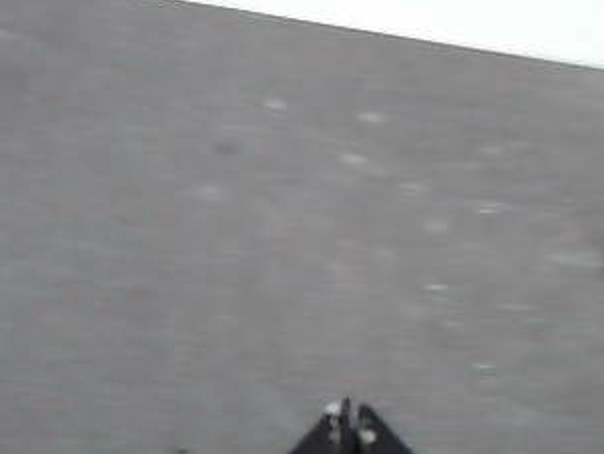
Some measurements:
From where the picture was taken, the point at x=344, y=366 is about 36.2 centimetres away.
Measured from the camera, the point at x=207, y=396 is 33.5 centimetres away.
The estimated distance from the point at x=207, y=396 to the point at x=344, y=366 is 5.9 centimetres.
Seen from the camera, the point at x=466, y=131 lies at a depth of 60.4 centimetres.
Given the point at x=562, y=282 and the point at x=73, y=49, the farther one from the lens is the point at x=73, y=49.
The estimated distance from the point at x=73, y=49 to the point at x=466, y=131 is 26.5 centimetres.
